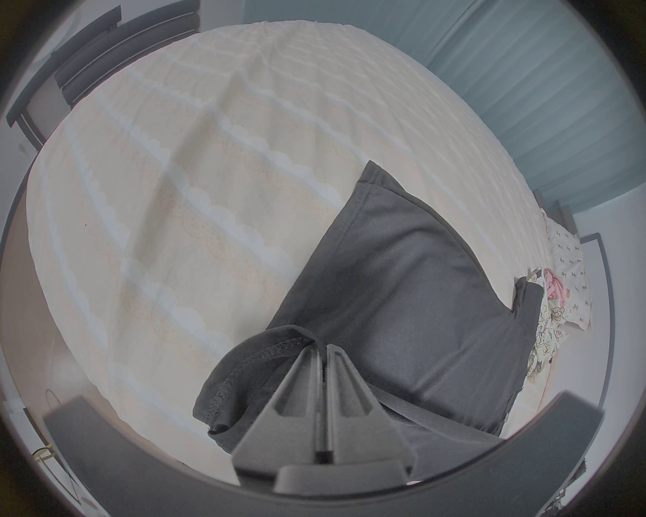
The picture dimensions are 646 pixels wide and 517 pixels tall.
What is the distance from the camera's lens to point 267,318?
0.122 metres

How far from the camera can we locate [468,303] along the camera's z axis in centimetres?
17.4

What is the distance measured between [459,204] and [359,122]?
0.194 m

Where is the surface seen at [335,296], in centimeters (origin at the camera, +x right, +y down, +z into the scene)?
(1.0, 2.9, 13.3)

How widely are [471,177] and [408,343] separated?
1.135ft

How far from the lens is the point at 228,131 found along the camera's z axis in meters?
0.139

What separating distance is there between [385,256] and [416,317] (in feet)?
0.215

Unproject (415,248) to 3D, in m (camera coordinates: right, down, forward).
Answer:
(0.093, -0.011, 0.163)

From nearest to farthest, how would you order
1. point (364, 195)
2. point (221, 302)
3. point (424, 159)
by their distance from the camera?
1. point (221, 302)
2. point (364, 195)
3. point (424, 159)

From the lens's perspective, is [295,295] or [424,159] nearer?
[295,295]

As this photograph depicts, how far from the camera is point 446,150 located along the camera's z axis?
0.834 ft

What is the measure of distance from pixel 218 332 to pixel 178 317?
3.3 centimetres

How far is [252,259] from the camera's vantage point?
127mm

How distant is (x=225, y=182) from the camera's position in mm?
131

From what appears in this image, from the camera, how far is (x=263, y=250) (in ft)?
0.428

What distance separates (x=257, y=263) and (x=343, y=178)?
0.115 meters

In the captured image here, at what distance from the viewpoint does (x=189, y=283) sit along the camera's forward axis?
10.9cm

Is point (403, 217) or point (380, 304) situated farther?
point (403, 217)

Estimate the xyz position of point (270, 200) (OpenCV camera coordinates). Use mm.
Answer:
(-44, -49, 140)

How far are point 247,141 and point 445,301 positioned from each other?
26.4 cm

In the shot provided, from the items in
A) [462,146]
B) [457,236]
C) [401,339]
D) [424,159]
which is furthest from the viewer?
[462,146]

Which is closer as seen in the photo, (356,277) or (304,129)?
(356,277)

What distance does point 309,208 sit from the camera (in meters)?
0.148
